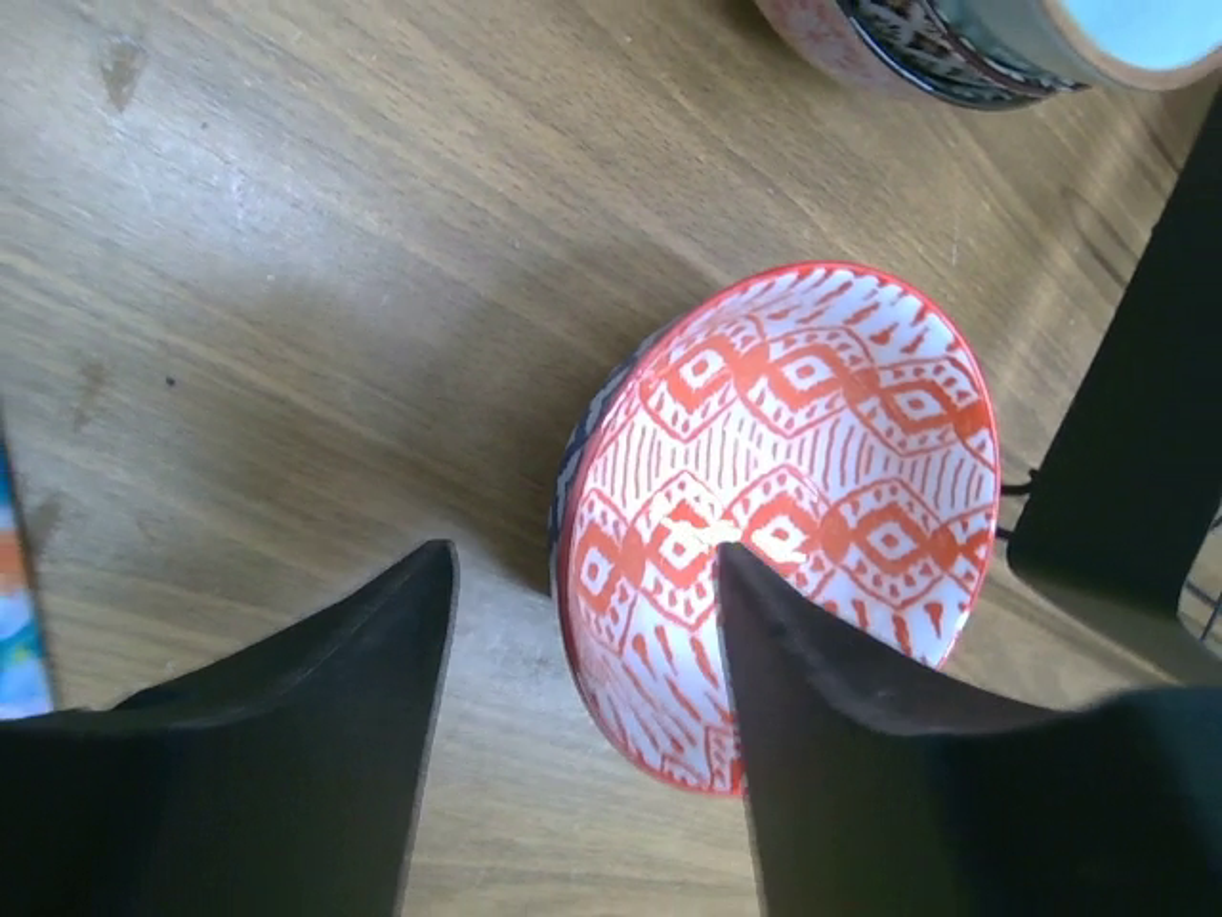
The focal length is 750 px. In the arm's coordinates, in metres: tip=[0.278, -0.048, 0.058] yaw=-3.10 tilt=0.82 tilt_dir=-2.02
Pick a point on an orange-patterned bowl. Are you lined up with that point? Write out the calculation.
Orange-patterned bowl: pixel (804, 421)
Spot straight below the gripper: (510, 514)
Gap right in the image ≈ 0.077 m
Gap up in the image ≈ 0.022 m
Image right, in the arm's axes = (cos(yaw), sin(yaw)) = (cos(-3.10), sin(-3.10)) = (-0.999, -0.042)
Image up, in the arm's axes = (-sin(yaw), cos(yaw)) = (0.042, -0.999)
Move = gap right × image right + gap up × image up = 0.077 × (-0.999, -0.042) + 0.022 × (0.042, -0.999) = (-0.076, -0.025) m
New position = tip + move = (0.278, -0.048) + (-0.076, -0.025) = (0.202, -0.073) m
Distance to move = √((-0.076)² + (-0.025)²) = 0.080 m
Lined up (within 0.02 m)? 0.080 ≥ 0.02, so no
